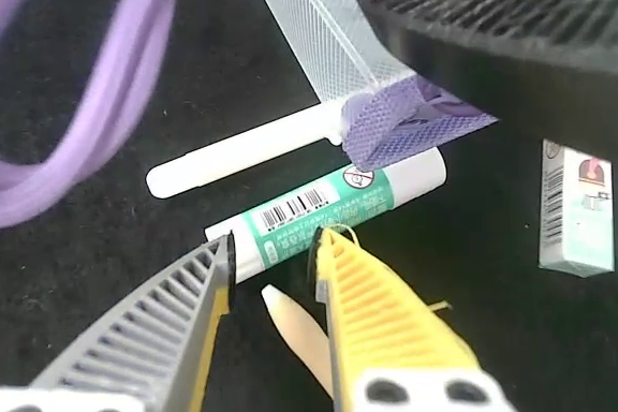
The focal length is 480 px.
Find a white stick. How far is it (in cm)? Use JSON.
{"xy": [244, 151], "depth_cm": 19.0}
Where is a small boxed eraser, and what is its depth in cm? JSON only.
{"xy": [576, 208], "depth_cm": 18.5}
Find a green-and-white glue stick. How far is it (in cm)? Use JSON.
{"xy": [324, 210], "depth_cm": 18.3}
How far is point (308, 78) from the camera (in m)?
0.225
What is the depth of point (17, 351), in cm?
17.3
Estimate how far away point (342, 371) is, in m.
0.083
